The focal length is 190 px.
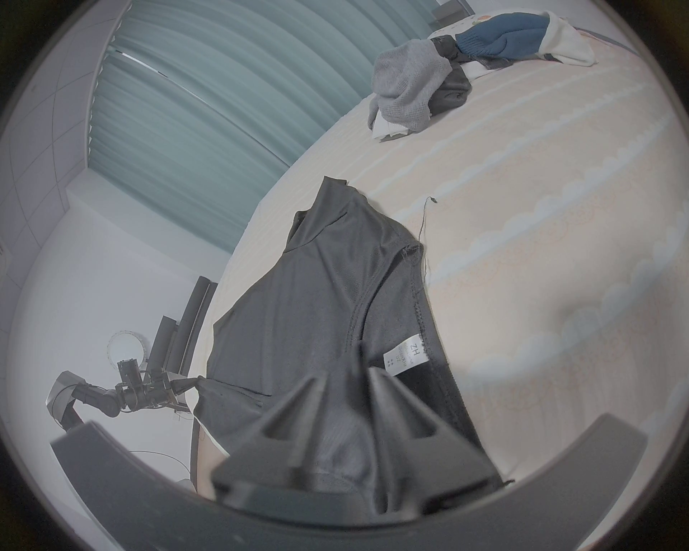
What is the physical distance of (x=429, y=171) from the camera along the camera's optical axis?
18.3cm

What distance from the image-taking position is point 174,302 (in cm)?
170.2

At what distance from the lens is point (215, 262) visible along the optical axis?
2.150m

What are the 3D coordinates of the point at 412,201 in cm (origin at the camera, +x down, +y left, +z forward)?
(-7.8, -7.3, 18.2)

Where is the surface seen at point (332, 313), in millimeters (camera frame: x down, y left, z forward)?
(38, 11, 185)

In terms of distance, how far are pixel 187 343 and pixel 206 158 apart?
1.889 meters

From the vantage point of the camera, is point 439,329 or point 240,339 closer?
point 439,329

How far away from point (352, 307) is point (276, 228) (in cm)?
46.0

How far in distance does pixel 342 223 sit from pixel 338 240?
2.8 cm

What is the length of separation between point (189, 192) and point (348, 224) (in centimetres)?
220.0

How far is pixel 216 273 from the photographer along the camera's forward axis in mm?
2130

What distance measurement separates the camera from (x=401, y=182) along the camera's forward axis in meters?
0.210

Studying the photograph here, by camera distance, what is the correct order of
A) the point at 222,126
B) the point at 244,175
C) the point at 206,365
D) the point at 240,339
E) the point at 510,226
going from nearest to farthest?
the point at 510,226, the point at 240,339, the point at 206,365, the point at 222,126, the point at 244,175

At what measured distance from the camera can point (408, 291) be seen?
0.139m

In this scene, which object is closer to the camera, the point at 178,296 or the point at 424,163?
the point at 424,163

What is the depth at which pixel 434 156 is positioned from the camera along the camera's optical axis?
0.187 m

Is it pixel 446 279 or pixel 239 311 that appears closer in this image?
pixel 446 279

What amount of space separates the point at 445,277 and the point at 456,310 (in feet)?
0.086

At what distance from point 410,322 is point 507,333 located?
0.064 metres

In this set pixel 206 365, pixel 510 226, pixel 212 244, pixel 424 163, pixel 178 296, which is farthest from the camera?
pixel 212 244

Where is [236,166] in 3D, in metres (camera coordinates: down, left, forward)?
(-0.950, 0.939, 1.342)

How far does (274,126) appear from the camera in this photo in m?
1.100

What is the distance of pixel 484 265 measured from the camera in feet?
0.354
